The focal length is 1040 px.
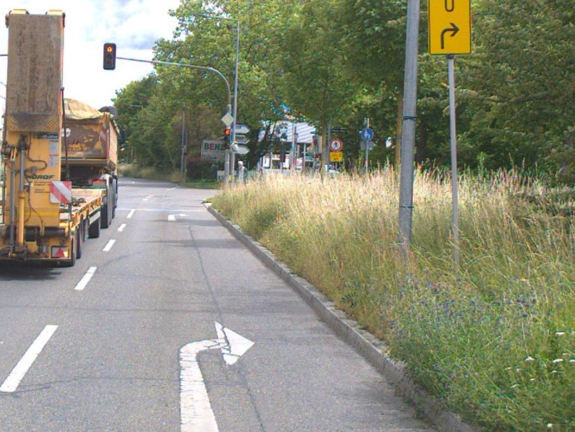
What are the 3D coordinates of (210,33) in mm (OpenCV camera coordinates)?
(-5737, -12896, 76446)

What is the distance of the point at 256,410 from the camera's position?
680 centimetres

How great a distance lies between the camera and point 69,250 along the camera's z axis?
13.9 m

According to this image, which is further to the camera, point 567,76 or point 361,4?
point 361,4

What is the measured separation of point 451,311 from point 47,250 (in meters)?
7.91

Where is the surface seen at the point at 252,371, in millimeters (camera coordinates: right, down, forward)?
(-286, 1181, 8301)

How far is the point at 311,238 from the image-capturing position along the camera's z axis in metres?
13.5

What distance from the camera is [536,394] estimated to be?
17.0 ft

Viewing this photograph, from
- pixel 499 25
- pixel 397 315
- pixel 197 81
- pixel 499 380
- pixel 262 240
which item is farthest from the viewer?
pixel 197 81

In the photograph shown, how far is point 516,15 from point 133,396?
645 cm

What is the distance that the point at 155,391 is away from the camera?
7237 mm

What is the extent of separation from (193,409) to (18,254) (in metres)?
7.33

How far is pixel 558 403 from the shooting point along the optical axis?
502cm

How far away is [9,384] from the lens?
7325mm

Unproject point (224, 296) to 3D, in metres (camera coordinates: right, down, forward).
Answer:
(-0.77, 0.93, 12.59)

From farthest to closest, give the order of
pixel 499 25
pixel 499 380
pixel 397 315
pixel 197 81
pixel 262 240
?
pixel 197 81 → pixel 262 240 → pixel 499 25 → pixel 397 315 → pixel 499 380

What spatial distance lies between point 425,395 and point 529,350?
143 centimetres

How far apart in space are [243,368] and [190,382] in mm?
785

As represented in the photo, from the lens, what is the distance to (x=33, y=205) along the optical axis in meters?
13.7

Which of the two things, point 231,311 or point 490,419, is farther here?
point 231,311

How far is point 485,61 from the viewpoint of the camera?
11.4 m

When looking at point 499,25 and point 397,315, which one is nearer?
point 397,315

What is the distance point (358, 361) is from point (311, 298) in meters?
3.78
